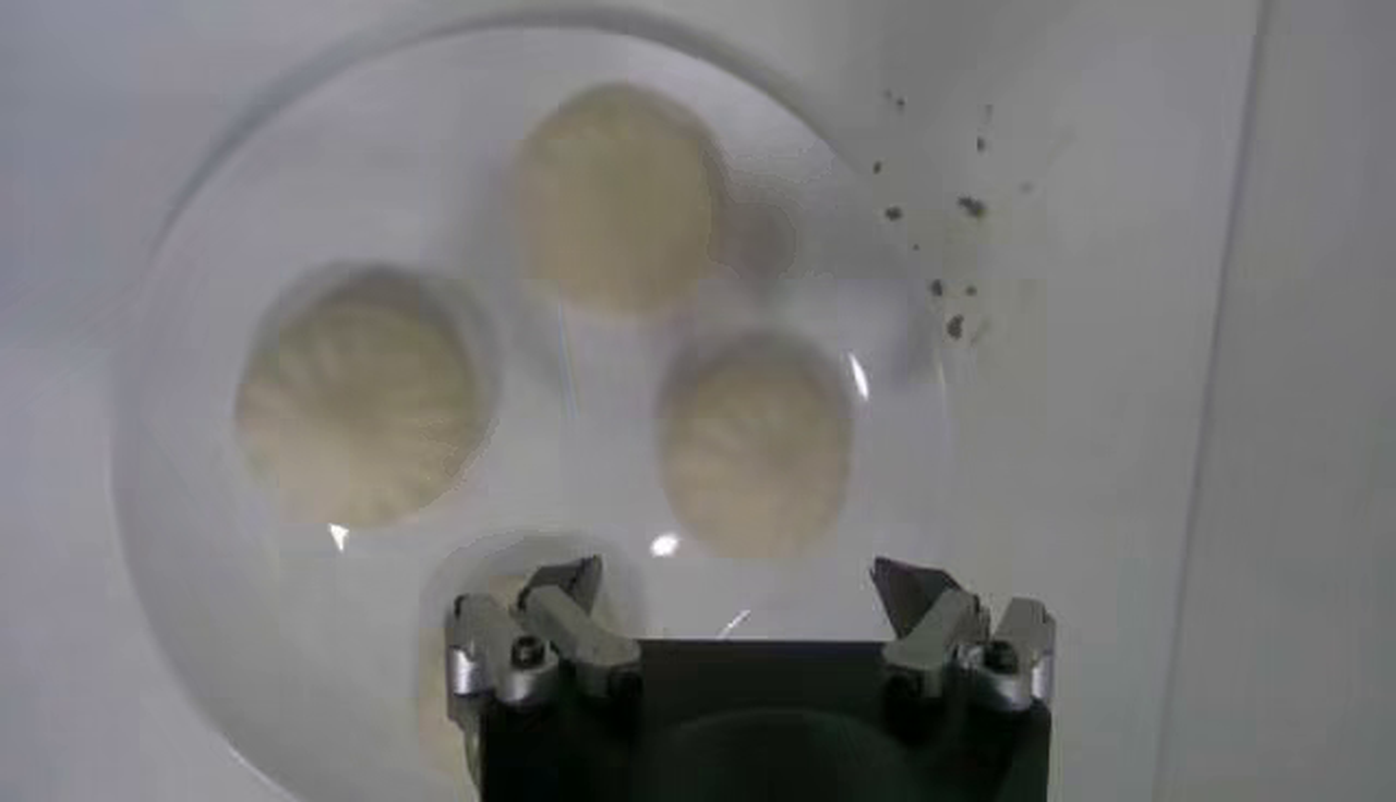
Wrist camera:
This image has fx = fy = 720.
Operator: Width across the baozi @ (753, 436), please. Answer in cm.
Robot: 8.7 centimeters
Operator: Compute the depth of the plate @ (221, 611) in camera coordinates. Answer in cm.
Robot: 26.9 centimeters
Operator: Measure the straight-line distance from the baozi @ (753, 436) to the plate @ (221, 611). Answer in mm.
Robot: 219 millimeters
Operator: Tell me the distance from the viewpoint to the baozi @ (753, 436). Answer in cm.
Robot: 31.3 centimeters
